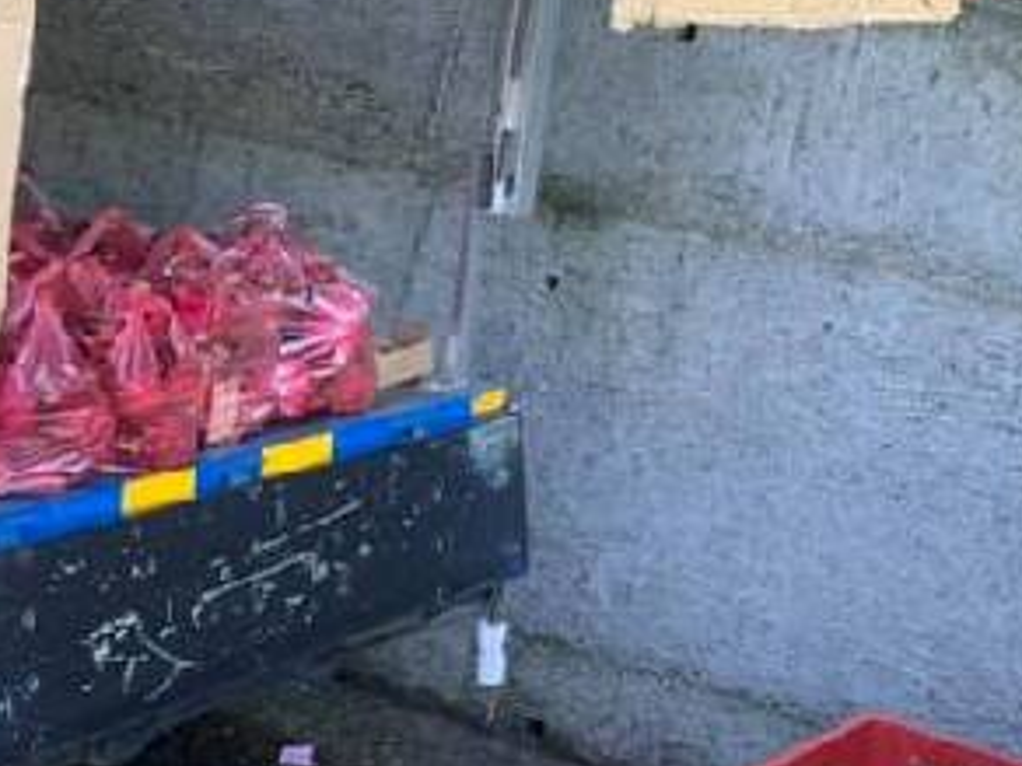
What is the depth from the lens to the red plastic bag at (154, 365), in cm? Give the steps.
Opposite edges: (138, 281), (164, 470)
True span parallel to the image plane ≈ 29.9 cm
Span in pixels = √((164 - 138)² + (470 - 281)²) = 191 px
Focal length ≈ 2310 px
Depth = focal length · true span / span in pixels = 2310 · 29.9 / 191 = 361.6 cm
